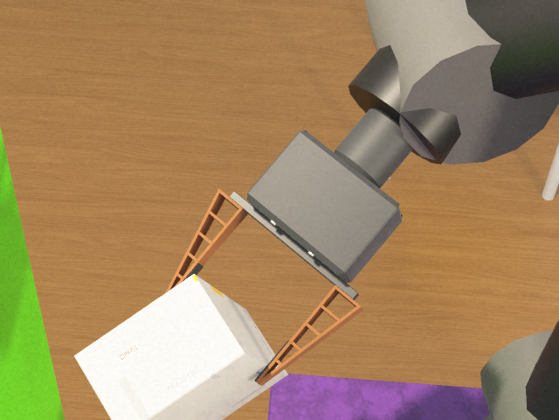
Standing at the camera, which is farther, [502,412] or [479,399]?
[479,399]

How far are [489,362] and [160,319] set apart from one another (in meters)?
0.366

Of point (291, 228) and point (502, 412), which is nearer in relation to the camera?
point (291, 228)

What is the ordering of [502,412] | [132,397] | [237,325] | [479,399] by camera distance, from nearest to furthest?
[132,397]
[237,325]
[502,412]
[479,399]

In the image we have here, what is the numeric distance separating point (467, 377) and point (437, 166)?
23.01 inches

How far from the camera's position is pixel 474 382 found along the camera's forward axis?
7.086 feet

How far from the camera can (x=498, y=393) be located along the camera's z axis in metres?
0.900

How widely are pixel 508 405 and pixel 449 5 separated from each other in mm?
351

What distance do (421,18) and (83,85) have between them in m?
2.079

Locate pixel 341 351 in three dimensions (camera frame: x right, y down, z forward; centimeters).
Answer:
(12.5, 28.7, 219.8)

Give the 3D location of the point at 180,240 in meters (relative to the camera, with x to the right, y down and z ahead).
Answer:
(-0.218, 0.066, 2.377)

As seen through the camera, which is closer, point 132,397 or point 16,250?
point 132,397

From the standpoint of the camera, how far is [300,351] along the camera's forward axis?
0.719 metres

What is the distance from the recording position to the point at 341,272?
2.344ft

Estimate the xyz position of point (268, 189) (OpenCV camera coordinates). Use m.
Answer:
(-0.007, -0.014, 0.734)

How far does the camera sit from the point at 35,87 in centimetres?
268.6

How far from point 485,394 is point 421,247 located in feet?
4.795

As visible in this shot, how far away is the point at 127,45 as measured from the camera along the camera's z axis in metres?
2.804

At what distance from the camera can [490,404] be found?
0.913 meters

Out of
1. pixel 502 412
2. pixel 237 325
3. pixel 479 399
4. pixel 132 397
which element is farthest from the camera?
pixel 479 399

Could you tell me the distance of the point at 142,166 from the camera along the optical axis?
252.0cm

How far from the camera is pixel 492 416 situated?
0.921m

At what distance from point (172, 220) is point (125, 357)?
1763 millimetres
